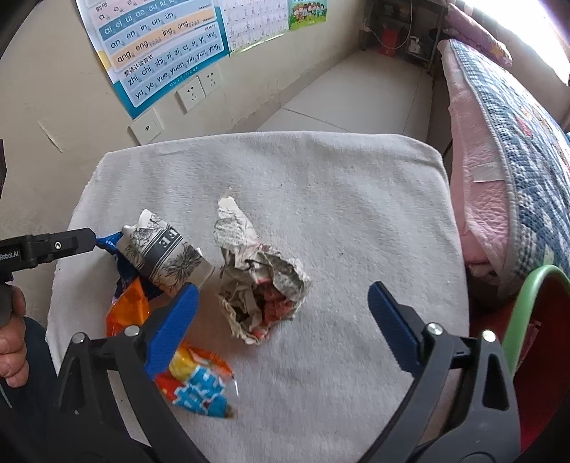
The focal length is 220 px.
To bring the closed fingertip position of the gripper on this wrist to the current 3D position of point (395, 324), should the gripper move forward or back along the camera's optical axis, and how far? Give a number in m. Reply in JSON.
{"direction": "back", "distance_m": 0.052}

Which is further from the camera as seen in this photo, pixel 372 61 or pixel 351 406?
pixel 372 61

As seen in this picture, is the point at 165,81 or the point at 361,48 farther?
the point at 361,48

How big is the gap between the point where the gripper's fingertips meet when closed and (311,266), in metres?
0.063

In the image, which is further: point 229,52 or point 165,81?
point 229,52

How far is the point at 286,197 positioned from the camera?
0.721ft

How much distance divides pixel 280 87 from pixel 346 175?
36.21 inches

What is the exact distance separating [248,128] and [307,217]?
2.660ft

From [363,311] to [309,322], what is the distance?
4.7 centimetres

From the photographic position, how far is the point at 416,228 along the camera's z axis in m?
0.195

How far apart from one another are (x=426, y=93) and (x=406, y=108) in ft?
1.255

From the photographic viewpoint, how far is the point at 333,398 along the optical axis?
0.441 feet

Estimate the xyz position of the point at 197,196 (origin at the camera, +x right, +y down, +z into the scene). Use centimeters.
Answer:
(-9.5, -3.1, 22.9)

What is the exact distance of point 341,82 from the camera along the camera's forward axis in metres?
1.099

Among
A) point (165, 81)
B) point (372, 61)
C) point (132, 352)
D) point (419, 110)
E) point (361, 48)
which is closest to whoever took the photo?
point (132, 352)

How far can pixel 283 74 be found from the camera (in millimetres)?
867

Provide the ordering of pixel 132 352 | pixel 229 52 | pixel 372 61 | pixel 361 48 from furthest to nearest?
pixel 361 48
pixel 372 61
pixel 229 52
pixel 132 352

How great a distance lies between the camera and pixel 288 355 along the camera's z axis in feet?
0.508

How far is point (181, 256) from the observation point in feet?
0.494

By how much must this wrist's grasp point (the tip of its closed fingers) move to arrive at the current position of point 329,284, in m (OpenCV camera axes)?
(0.038, 0.015, 0.051)

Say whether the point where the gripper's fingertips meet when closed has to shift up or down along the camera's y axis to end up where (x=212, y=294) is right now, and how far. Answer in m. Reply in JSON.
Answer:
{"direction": "down", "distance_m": 0.026}

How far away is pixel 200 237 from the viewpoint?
20.7 centimetres

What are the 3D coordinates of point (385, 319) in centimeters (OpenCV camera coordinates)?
(4.7, 4.4, 8.7)

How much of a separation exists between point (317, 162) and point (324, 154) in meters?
0.015

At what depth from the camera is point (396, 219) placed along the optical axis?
0.201 metres

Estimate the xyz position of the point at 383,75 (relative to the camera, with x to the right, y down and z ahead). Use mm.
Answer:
(701, -1050, 1168)

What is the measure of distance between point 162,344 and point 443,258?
0.239 meters
